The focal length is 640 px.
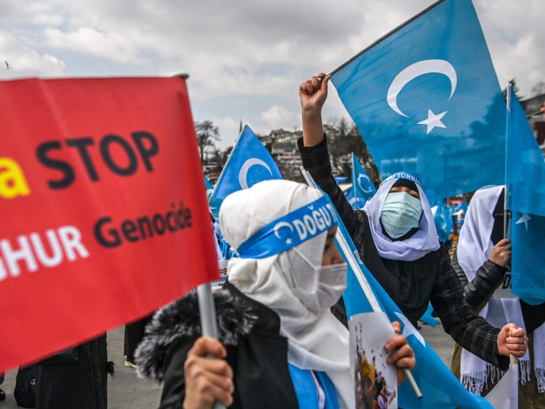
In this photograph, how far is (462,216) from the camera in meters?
19.4

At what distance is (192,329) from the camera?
5.85 ft

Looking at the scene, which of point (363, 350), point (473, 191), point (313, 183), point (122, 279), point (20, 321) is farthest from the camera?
point (473, 191)

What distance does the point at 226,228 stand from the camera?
79.8 inches

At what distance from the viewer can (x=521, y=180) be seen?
3853 millimetres

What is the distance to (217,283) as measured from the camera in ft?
22.5

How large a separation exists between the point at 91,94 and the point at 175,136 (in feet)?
0.93

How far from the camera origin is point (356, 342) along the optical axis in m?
2.12

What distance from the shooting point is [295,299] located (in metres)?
1.97

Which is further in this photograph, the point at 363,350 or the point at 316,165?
the point at 316,165

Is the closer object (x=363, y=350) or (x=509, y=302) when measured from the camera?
(x=363, y=350)

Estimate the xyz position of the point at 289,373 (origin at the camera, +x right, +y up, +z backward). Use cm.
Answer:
(5, -49, -187)

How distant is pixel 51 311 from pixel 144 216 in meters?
0.35

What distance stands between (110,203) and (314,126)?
1.96m

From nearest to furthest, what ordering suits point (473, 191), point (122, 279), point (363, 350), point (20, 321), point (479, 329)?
point (20, 321), point (122, 279), point (363, 350), point (479, 329), point (473, 191)

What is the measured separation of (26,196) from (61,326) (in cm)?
29

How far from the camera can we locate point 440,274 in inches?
139

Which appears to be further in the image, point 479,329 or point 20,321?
point 479,329

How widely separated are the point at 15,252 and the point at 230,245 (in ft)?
3.00

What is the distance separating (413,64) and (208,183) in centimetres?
647

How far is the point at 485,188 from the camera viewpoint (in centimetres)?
450

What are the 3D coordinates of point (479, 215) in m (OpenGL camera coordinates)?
(1.37, -0.07, -4.47)

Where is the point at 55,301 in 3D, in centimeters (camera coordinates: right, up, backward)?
(-46, -21, -132)
